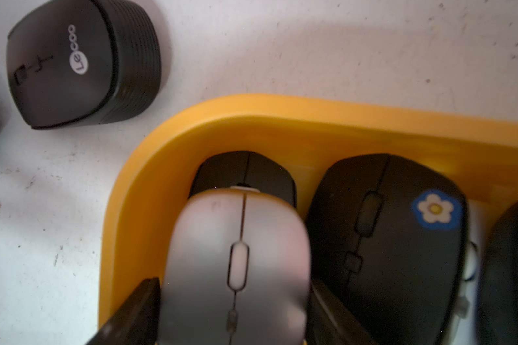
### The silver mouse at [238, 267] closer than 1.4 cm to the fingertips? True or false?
false

